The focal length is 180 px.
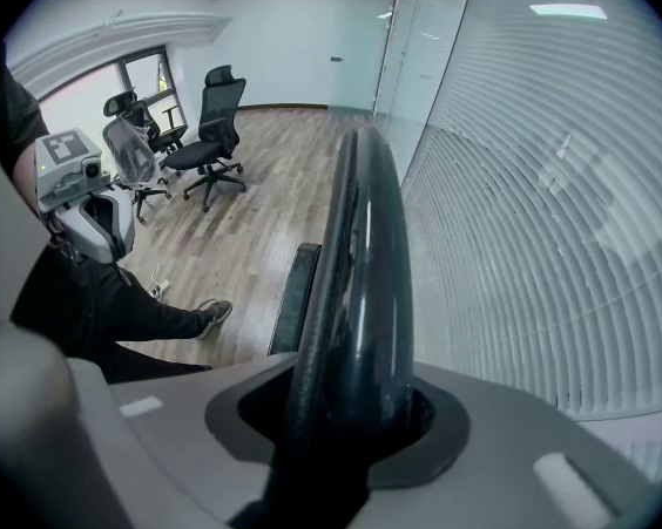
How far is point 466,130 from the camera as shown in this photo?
16.62 inches

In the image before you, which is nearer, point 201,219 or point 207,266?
point 207,266

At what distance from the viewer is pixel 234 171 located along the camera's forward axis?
1.67m

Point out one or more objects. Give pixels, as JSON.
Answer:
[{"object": "black folding chair", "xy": [373, 251]}]

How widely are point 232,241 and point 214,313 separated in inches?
23.06

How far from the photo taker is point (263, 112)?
2.66m

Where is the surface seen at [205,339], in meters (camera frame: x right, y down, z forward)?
(-0.762, 0.448, 0.911)

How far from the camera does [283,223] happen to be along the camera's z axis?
1.35 metres

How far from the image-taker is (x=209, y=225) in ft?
4.35

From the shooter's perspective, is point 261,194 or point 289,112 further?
point 289,112

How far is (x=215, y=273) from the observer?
44.42 inches

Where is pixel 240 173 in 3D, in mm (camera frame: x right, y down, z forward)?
(-974, -967, 1667)

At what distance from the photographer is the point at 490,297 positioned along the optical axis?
1.141ft

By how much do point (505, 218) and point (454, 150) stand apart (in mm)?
369

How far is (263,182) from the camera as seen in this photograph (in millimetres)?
1592

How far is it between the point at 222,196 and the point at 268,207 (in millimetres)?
523

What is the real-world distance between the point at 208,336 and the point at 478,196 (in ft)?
4.72

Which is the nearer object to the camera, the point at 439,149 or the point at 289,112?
the point at 439,149
